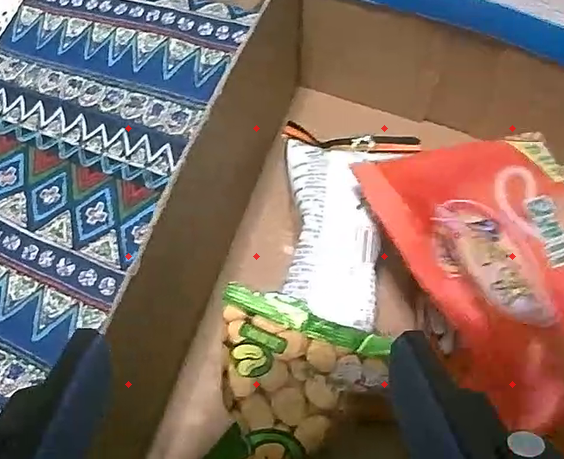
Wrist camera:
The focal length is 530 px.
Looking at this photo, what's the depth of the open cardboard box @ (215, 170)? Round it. 24 centimetres
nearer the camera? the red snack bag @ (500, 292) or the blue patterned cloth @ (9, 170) The red snack bag
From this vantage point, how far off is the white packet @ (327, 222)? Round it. 25 centimetres
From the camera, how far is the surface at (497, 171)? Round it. 22 centimetres
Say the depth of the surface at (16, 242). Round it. 30 centimetres
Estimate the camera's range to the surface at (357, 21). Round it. 29 centimetres
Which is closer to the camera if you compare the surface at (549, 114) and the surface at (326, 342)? The surface at (326, 342)
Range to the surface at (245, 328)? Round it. 21 centimetres
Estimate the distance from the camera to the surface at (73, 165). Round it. 33 centimetres
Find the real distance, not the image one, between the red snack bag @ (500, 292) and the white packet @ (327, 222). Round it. 10 centimetres
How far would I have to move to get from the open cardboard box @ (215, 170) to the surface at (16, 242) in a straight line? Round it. 16 centimetres
